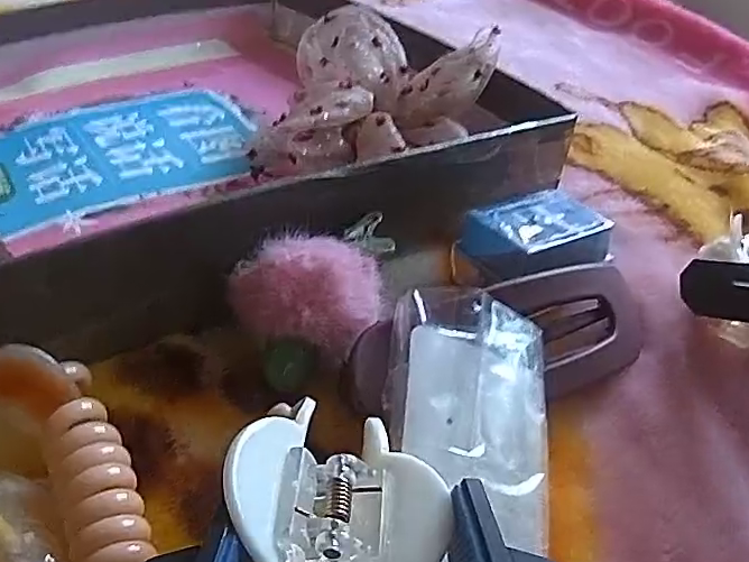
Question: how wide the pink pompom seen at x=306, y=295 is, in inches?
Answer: About 1.4 inches across.

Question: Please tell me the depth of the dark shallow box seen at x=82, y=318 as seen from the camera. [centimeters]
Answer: Roughly 16.0 centimeters.

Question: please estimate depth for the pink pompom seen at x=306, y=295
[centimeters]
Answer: The depth is 16.2 centimeters.

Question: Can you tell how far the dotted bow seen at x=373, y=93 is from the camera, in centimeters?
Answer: 26.1 centimeters or so.

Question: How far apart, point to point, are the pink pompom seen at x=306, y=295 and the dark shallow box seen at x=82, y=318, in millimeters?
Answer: It's about 55 millimeters.

